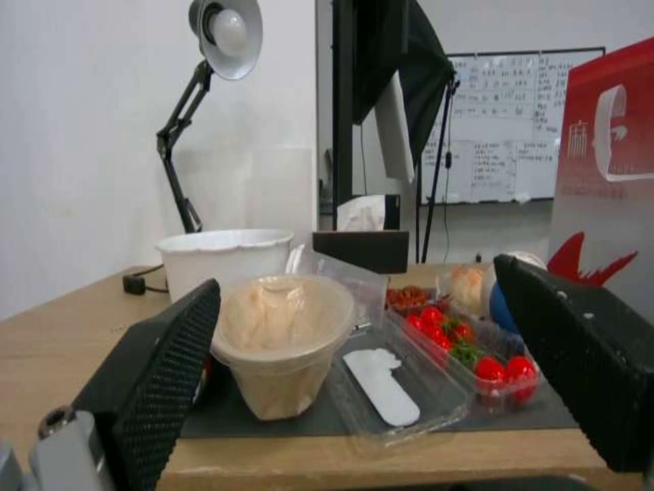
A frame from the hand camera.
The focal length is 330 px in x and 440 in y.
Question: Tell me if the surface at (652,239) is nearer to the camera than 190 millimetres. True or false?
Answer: False.

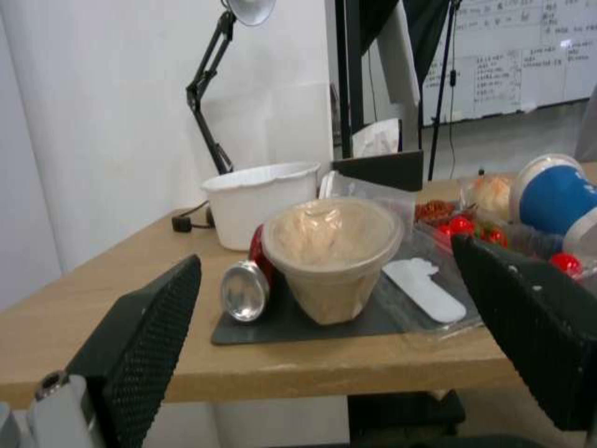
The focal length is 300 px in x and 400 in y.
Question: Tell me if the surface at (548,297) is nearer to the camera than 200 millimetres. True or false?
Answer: True.

